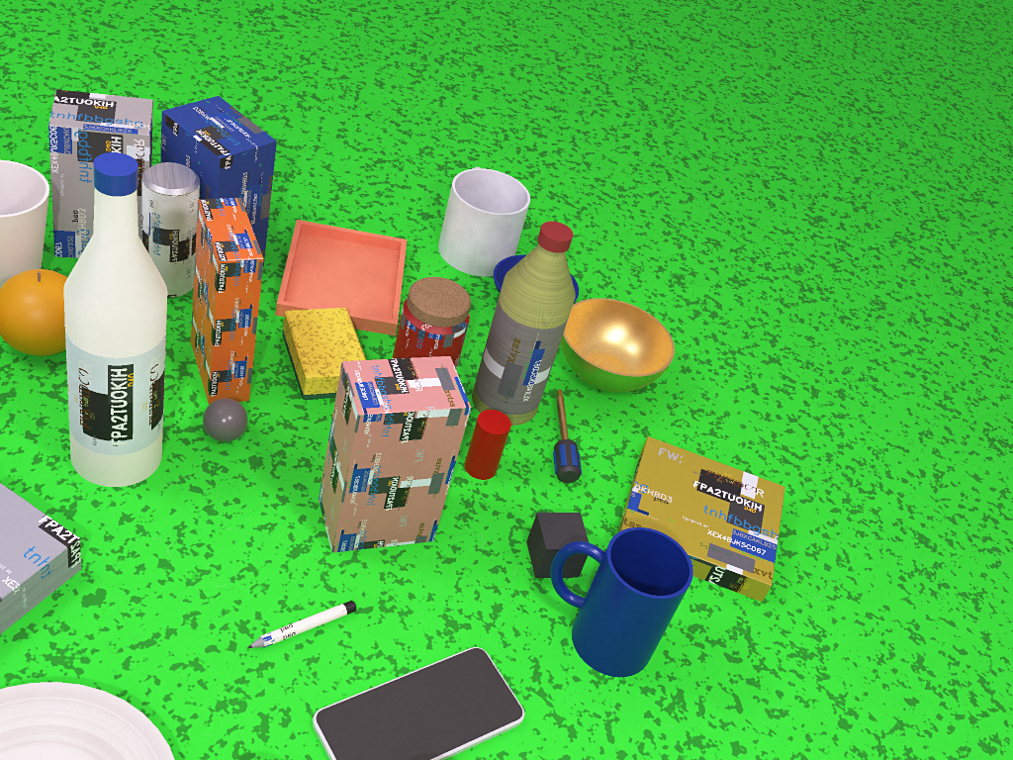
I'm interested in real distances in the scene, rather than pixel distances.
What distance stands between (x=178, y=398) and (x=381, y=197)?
1.389 feet

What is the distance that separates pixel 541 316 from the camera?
1054mm

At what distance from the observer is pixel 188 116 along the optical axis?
3.725 ft

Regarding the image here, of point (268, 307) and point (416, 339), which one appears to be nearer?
point (416, 339)

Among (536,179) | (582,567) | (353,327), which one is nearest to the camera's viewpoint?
(582,567)

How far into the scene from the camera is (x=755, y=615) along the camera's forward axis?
40.86 inches

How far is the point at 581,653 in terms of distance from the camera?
3.146 ft

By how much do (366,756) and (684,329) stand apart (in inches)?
26.21

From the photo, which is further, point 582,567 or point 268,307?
point 268,307

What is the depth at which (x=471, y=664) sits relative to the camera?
3.028ft

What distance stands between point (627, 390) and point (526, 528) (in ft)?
0.708

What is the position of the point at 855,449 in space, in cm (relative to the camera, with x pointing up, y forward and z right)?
(-7.5, 124.0, 37.6)

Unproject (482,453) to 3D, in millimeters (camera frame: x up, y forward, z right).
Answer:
(-68, 1062, -22)

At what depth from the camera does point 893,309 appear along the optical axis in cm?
146.1

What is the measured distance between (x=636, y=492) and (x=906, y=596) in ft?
0.913

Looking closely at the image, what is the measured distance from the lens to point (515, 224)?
4.216ft

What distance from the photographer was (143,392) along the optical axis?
92.5 cm
